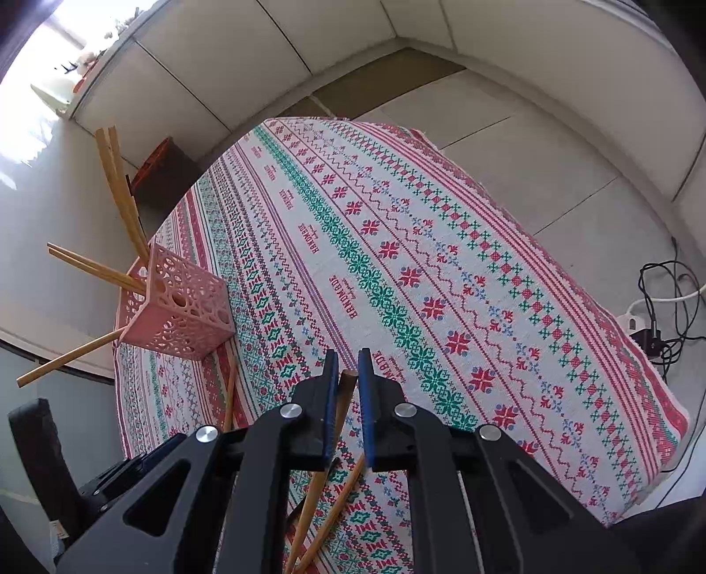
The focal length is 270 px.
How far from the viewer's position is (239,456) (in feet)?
0.204

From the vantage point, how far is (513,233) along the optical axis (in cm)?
16.7

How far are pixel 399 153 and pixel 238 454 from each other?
263mm

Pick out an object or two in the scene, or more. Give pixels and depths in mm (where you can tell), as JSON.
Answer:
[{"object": "woven tablecloth", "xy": [441, 247], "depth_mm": 187}, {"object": "brown-tipped wooden chopstick", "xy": [347, 389]}]

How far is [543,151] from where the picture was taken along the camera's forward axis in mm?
430

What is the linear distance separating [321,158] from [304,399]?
0.278m

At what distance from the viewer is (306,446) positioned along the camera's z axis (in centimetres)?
6.5

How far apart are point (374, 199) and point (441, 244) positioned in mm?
76

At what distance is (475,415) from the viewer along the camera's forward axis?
14.0 centimetres

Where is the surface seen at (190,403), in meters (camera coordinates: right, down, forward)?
(-0.173, 0.123, 0.245)

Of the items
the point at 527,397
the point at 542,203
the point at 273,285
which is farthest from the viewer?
the point at 542,203

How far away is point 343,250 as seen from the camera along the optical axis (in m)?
0.224

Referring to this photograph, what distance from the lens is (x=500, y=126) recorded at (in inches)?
19.57

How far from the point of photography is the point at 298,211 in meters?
0.265

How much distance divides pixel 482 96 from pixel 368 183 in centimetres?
65.5

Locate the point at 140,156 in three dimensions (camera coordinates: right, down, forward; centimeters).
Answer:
(-86.4, -56.0, 77.3)

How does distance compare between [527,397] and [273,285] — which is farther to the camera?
[273,285]

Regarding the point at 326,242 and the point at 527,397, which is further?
the point at 326,242
